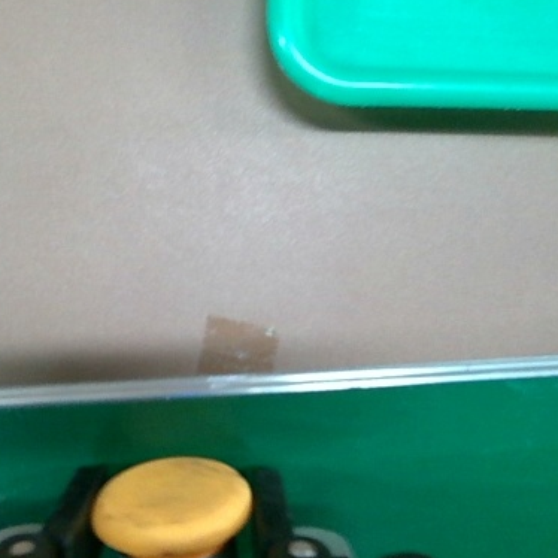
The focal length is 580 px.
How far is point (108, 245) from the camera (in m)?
0.226
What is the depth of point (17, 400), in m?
0.158
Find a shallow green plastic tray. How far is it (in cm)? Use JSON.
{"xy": [496, 21], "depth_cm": 22.7}
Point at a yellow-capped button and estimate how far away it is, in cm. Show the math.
Pixel: (172, 511)
Edges: (93, 523), (251, 499)
Size in pixels = sqrt((251 - 93)^2 + (523 - 499)^2) = 160 px
True size: about 3.7 cm
Distance from the camera = focal length * true size / size in pixels = 580 * 3.7 / 160 = 13.4 cm
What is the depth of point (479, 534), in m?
0.162
